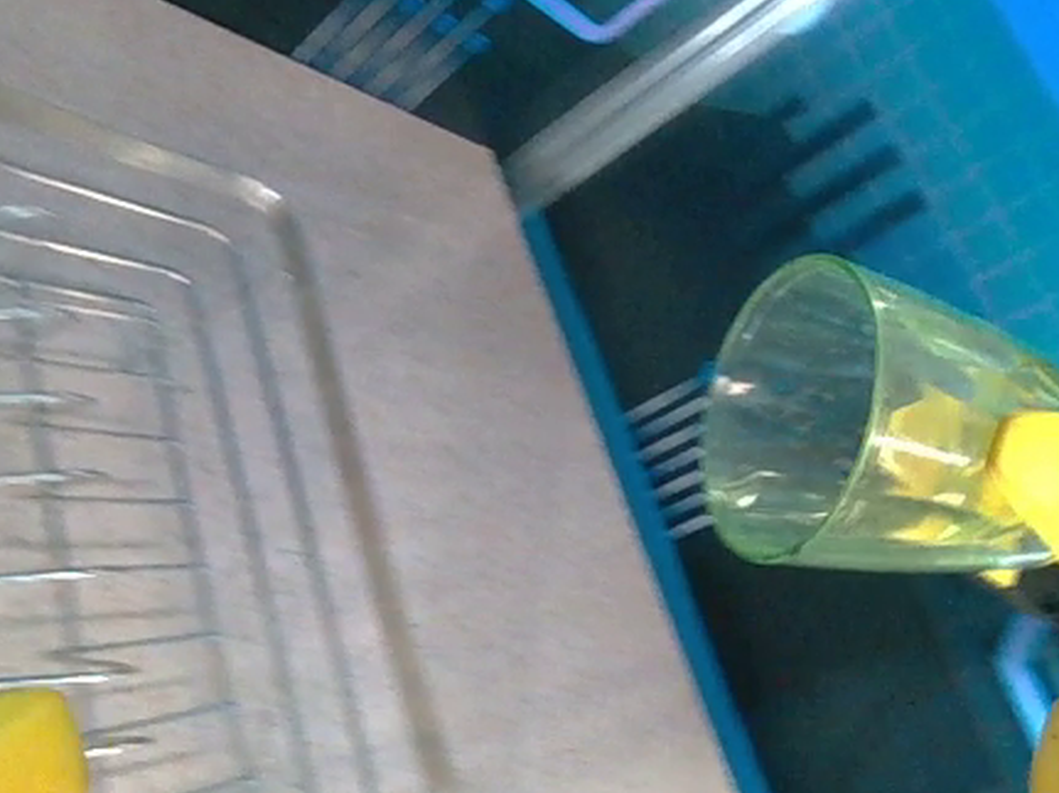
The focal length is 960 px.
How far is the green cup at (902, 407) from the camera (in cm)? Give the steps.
Real size ~ 6.3 cm
Edges: (842, 568), (941, 306)
Apparent size = sqrt((941 - 842)**2 + (568 - 306)**2) = 280 px
Distance from the camera = focal length * real size / apparent size = 960 * 6.3 / 280 = 21.6 cm
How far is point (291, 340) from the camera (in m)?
0.556
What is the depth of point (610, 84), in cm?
85.1
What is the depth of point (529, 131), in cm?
88.2
